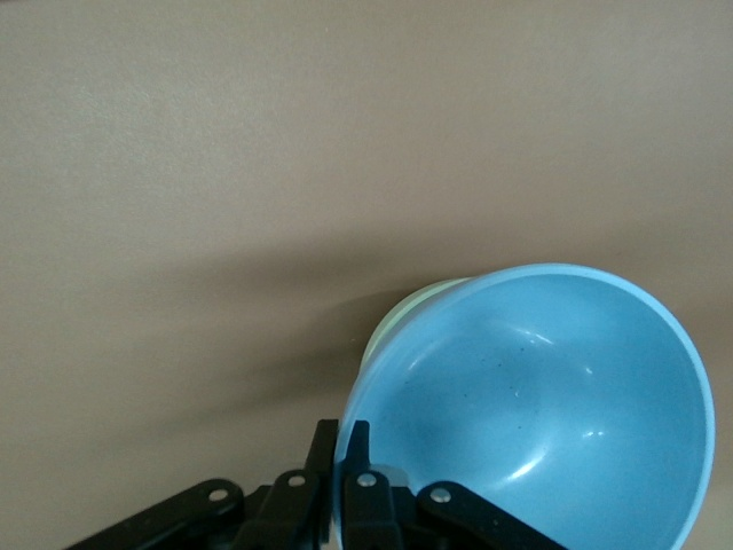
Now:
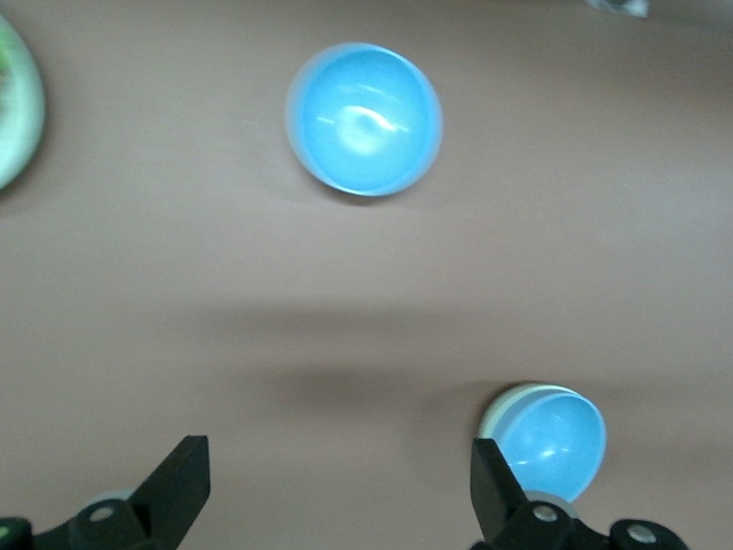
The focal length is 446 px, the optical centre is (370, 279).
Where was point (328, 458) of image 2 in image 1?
[110, 507]
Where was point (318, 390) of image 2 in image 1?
[42, 400]
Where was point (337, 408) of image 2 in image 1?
[93, 421]
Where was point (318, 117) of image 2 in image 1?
out of view
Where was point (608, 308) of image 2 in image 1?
[546, 131]
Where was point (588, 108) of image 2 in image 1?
out of view
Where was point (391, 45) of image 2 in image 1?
out of view
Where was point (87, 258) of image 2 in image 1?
out of view
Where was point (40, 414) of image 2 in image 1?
out of view
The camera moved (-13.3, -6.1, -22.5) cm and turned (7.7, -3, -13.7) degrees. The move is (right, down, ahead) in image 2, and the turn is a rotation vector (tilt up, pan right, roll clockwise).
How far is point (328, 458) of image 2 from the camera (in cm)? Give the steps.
In image 1: (110, 507)
Lens distortion: small
With the camera's turn undone = (110, 507) rotated by (-7.7, 3, 13.7) degrees = (68, 508)
Disparity in x = 68 − 328 = -260 px
Pixels from centre = 68 − 370 = -302 px
Depth = (focal length × move right − pixels from centre × move ahead) / disparity = (446 × (-13.3) − (-302) × (-22.5)) / (-260) = (-5931.8 − 6795) / (-260) = -12726.8 / (-260) = 48.9 cm
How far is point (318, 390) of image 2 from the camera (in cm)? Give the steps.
In image 1: (42, 400)
Lens distortion: small
With the camera's turn undone = (42, 400) rotated by (-7.7, 3, 13.7) degrees = (40, 381)
Disparity in x = 40 − 318 = -278 px
Pixels from centre = 40 − 370 = -330 px
Depth = (focal length × move right − pixels from centre × move ahead) / disparity = (446 × (-13.3) − (-330) × (-22.5)) / (-278) = (-5931.8 − 7425) / (-278) = -13356.8 / (-278) = 48.0 cm
